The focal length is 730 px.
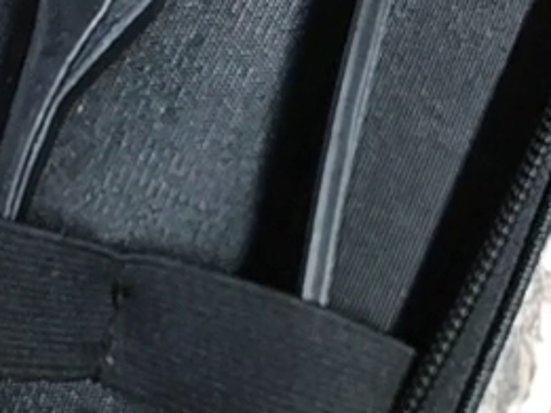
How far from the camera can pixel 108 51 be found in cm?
8.1

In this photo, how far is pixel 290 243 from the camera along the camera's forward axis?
94mm

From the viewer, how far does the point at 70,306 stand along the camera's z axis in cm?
8.1

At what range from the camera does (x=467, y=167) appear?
9.8 cm

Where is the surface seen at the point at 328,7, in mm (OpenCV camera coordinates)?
(7, -27, 95)

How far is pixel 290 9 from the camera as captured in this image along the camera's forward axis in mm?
94

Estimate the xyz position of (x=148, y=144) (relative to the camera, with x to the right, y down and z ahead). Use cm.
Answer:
(-1.6, -0.8, 9.0)

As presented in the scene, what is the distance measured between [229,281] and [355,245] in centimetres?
2.0

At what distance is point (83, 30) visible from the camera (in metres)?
0.077

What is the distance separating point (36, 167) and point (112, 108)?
0.012 m

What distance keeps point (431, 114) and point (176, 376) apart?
48 millimetres

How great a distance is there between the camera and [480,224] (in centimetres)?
9.9

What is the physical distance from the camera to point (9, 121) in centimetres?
7.9

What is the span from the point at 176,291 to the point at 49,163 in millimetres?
22

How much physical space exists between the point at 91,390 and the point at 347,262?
0.121 ft

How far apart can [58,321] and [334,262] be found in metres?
0.036

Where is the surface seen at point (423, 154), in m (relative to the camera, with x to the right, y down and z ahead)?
(0.020, -0.007, 0.097)

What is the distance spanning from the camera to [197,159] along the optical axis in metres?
0.091
